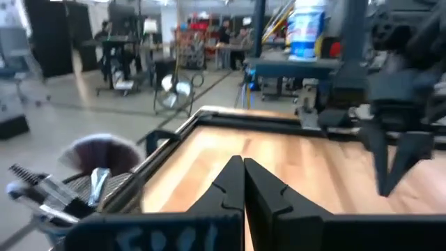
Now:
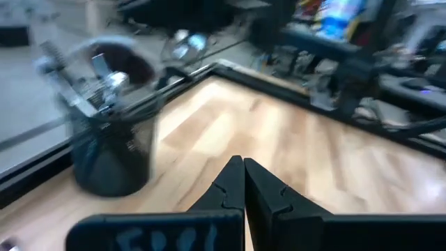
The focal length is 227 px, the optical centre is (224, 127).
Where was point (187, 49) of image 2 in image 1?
[176, 97]
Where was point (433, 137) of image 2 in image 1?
hidden
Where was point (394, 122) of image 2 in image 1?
hidden
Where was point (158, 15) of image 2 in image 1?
moved
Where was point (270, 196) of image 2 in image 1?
on the gripper
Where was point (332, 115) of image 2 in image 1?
[325, 135]
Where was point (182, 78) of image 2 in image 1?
[168, 139]
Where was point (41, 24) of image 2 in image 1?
[36, 108]
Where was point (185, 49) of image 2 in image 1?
[174, 97]
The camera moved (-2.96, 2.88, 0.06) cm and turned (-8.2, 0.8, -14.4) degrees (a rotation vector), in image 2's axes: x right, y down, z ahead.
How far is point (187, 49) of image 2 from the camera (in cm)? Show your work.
Same point in image 1: (176, 97)
Lens distortion: small
With the camera's turn undone = (176, 97) rotated by (8.2, -0.8, 14.4) degrees = (185, 51)
Parallax in x = 185 − 187 = -2 px, too small to triangulate
Estimated depth ≈ 296.5 cm
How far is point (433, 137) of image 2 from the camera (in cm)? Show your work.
Same point in image 1: hidden, so can't triangulate
Estimated depth ≈ 57.5 cm
